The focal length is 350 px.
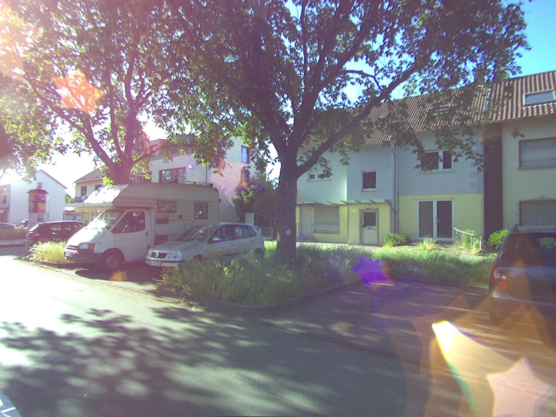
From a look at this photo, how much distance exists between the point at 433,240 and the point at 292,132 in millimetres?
14606

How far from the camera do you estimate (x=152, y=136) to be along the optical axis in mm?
16568

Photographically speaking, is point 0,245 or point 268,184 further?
point 268,184

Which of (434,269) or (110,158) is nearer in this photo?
(434,269)

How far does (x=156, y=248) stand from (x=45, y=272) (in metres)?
4.11

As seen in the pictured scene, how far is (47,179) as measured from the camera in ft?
205

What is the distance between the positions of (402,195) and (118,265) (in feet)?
54.5

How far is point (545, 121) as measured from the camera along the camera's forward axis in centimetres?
1768

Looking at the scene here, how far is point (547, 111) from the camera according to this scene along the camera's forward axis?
1732cm

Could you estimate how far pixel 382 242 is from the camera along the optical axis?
21151mm

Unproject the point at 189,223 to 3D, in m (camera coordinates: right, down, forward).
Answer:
(-3.12, 0.51, 12.01)

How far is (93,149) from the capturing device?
14.5 m

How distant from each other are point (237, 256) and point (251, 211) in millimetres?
20538

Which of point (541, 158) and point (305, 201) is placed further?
point (305, 201)

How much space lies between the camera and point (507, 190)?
18397 mm

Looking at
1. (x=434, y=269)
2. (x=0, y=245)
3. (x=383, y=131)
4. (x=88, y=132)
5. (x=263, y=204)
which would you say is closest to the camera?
(x=434, y=269)

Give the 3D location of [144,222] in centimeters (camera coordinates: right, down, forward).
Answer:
(-443, 45, 1120)

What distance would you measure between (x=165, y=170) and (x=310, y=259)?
90.9 ft

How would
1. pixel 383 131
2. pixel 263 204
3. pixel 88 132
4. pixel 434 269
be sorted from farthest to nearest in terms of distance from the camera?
pixel 263 204 → pixel 88 132 → pixel 383 131 → pixel 434 269

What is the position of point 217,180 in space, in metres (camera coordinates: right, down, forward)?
(-5.50, -2.48, 31.01)

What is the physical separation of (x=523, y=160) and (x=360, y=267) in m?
13.6

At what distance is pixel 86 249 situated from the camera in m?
9.85

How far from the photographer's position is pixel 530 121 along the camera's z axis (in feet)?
59.0
